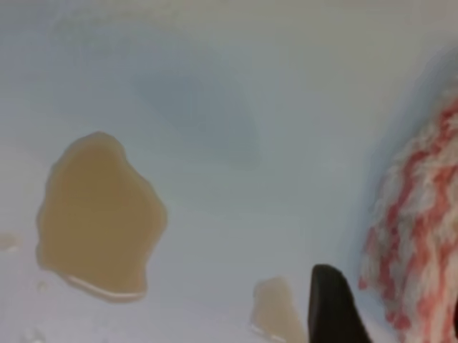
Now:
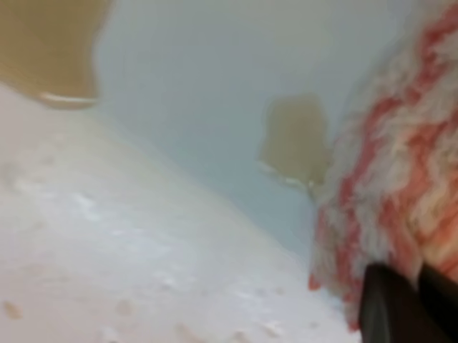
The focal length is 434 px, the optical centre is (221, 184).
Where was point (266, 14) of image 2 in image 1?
[220, 225]
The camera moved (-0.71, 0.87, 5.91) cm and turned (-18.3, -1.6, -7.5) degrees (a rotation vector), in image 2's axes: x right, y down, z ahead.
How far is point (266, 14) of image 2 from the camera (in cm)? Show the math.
In image 1: (220, 225)
Lens distortion: small
Without the rotation = (220, 225) rotated by (18.3, 1.6, 7.5) degrees = (236, 85)
Shift in y = 85 - 14 = 71 px
Pixels from centre = 85 - 184 = -99 px
Depth = (focal length · move down - pixels from centre · move ahead) / shift = (434 · 0.87 - (-99) · 5.91) / 71 = (377.58 - (-585.09)) / 71 = 962.67 / 71 = 13.6 cm
